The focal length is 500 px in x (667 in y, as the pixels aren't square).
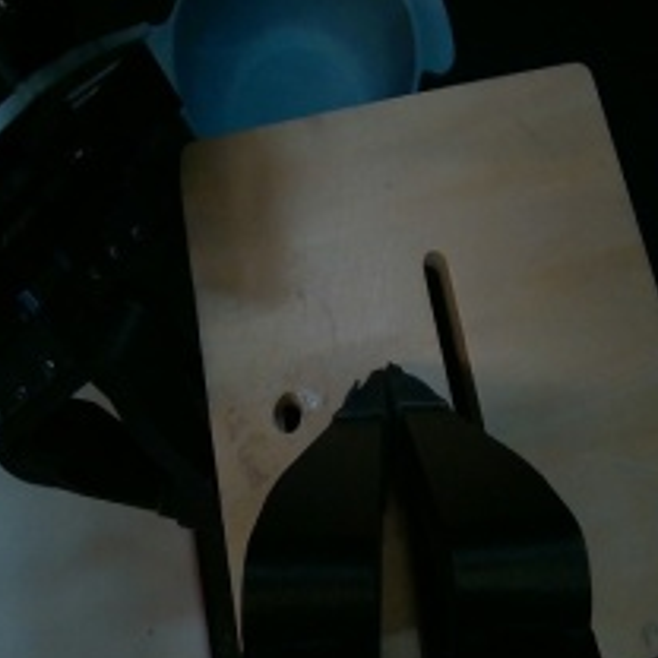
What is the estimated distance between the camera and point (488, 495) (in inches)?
3.16

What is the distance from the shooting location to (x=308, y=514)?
0.262ft

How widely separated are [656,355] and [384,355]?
0.297 feet

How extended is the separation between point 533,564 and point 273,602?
0.038 metres

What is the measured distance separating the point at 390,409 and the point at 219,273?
0.063m

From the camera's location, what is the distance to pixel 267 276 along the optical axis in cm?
15.2

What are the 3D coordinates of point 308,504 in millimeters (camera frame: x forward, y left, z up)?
(82, 3, -22)

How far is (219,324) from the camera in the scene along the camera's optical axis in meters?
0.148

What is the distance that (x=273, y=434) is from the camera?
0.470 ft

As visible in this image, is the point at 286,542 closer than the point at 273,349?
Yes

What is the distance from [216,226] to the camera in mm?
154

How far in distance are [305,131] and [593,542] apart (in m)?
0.131

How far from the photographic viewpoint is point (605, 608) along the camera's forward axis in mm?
140

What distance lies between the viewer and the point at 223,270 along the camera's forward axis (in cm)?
15.1

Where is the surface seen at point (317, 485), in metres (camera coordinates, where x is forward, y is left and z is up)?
(0.087, 0.002, -0.021)

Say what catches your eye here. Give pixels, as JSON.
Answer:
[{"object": "wooden box", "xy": [507, 292]}]

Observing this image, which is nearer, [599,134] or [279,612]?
[279,612]
